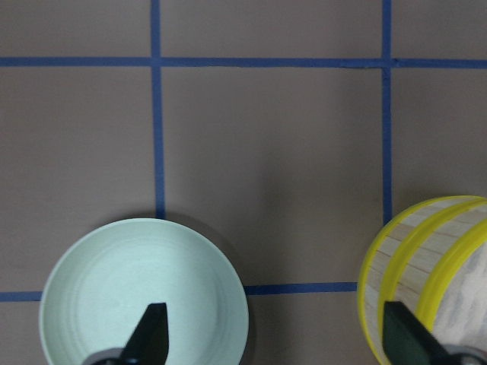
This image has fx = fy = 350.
Prompt: Figure out whether the plate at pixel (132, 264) lies left or right of the hand. Answer in a sentence.
Response: Horizontally, the plate is offset from the gripper to the left.

Prompt: What distance along the pointing axis separates the jaws from the plate? Answer in a sentence.
Response: Only counting the approach direction, the plate is forward of the fingertip plane by 20.1 centimetres.

